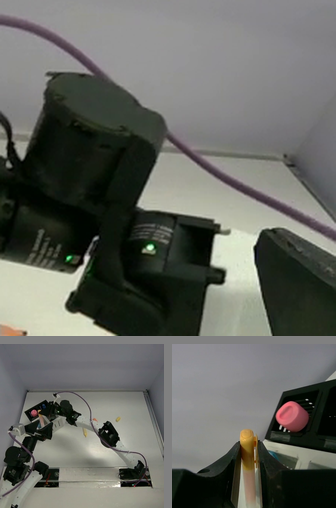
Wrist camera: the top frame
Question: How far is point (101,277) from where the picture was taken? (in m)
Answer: 0.325 meters.

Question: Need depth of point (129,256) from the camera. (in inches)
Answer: 13.1 inches.

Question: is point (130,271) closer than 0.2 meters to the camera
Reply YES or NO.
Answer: NO.

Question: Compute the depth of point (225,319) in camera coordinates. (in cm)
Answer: 33.6 centimeters.

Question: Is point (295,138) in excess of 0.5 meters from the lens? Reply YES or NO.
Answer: YES.

